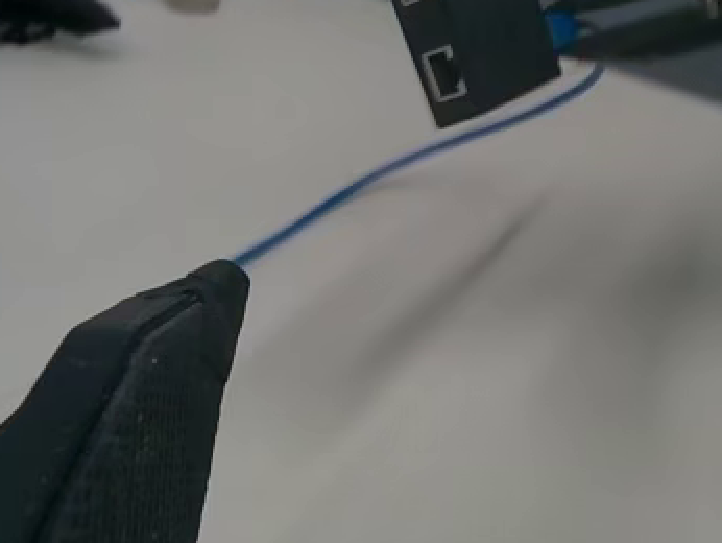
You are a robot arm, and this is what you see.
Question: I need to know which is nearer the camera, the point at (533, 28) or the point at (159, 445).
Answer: The point at (159, 445)

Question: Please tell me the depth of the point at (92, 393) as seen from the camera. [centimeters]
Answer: 7.1 cm

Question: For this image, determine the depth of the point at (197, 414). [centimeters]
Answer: 9.0 cm

